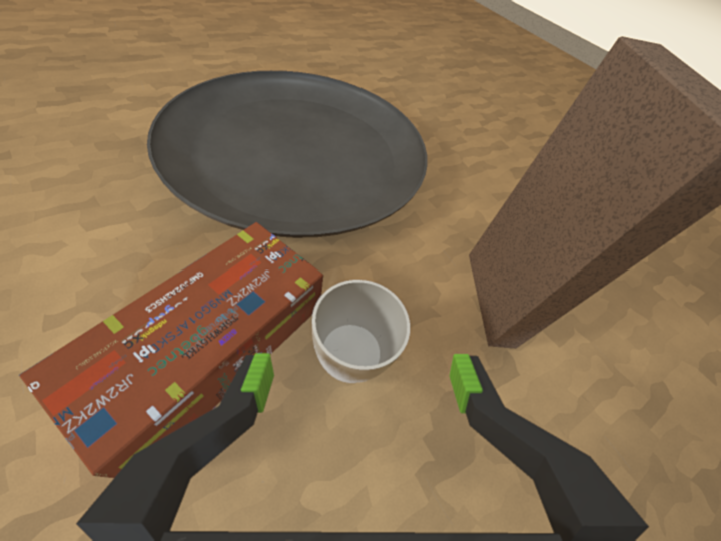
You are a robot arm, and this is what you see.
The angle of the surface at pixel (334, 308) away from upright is 8°.
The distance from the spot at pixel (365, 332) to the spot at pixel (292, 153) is 7.3 inches.
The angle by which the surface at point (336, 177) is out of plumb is 90°.
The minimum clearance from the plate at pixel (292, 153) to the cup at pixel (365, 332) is 2.2 inches.
